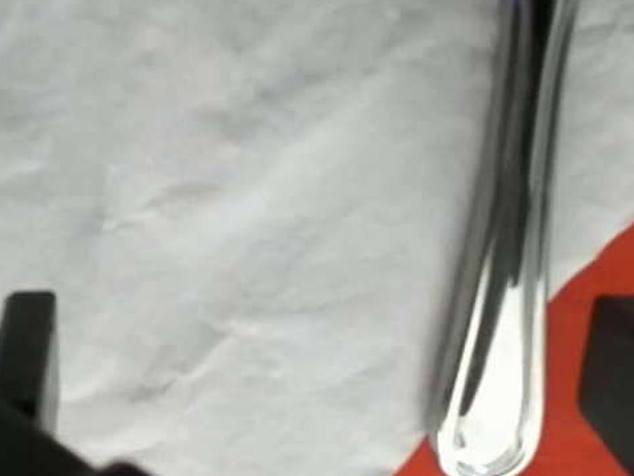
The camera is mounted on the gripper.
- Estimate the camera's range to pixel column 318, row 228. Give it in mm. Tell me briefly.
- 178 mm or so.
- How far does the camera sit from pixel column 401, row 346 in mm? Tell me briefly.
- It's 195 mm away.
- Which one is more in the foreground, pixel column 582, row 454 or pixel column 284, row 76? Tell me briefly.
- Looks like pixel column 284, row 76.
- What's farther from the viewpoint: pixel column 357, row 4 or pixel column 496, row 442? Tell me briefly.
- Pixel column 496, row 442 is the more distant one.
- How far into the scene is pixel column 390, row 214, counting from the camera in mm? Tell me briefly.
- Somewhere near 179 mm.
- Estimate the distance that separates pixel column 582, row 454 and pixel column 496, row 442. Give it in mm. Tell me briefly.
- It comes to 21 mm.
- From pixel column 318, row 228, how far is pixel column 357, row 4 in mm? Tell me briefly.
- 41 mm
